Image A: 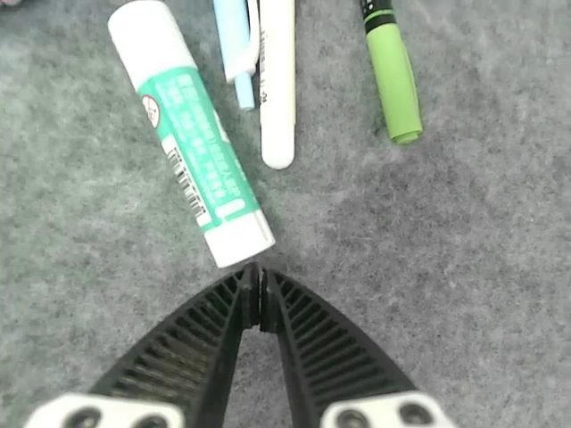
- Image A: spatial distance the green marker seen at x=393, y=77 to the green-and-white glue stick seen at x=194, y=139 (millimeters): 73
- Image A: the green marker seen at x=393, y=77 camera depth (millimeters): 141
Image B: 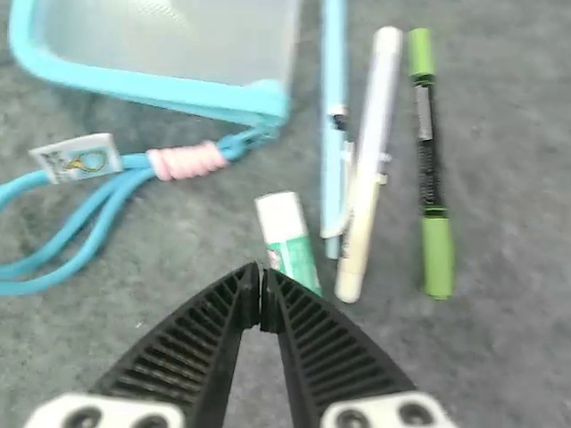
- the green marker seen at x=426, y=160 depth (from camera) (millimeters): 209
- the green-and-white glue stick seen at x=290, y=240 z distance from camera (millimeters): 188
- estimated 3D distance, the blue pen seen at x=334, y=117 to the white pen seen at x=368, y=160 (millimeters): 28
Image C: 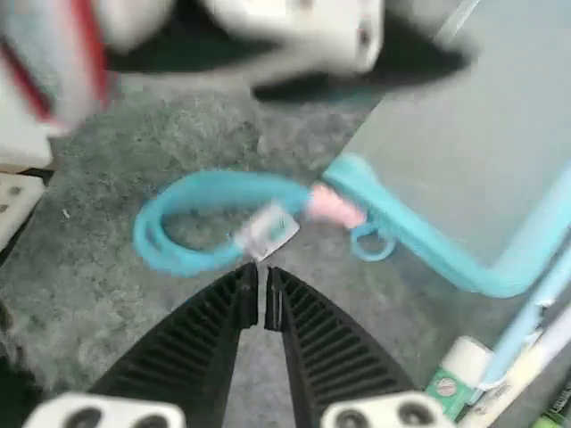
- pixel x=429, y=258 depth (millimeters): 227
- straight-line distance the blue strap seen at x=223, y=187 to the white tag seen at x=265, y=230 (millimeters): 32
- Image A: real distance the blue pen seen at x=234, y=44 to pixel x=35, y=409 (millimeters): 131
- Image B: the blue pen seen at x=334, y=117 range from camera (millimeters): 205
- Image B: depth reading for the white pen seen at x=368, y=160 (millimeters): 203
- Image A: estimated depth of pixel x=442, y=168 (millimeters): 155
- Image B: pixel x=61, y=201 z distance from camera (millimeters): 192
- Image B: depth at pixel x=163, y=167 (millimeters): 192
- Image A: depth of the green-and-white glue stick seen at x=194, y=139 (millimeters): 122
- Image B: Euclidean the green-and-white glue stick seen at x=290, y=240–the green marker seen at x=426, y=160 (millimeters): 84
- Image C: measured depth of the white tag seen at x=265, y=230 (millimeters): 218
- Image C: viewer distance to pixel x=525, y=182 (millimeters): 233
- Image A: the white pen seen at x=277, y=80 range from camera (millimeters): 136
